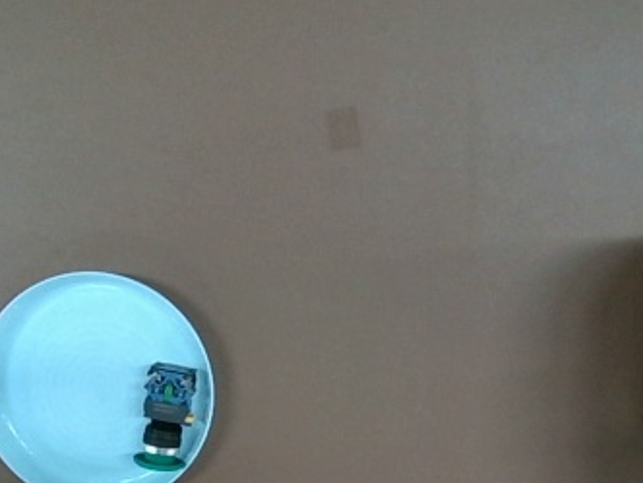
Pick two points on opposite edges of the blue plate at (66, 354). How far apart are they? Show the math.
Physical size ≈ 18.0 cm
Edge pixels: (13, 471), (175, 309)
Size in pixels = √((175 − 13)² + (471 − 309)²) = 229 px
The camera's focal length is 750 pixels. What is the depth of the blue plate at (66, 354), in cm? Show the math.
Depth = focal length × physical size ÷ size in pixels = 750 × 18.0 ÷ 229 = 59.0 cm
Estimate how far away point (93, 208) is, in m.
0.570
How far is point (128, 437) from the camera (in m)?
0.591
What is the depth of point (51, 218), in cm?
57.2
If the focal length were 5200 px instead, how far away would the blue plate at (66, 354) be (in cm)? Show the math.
Depth = focal length × physical size ÷ size in pixels = 5200 × 18.0 ÷ 229 = 408.7 cm
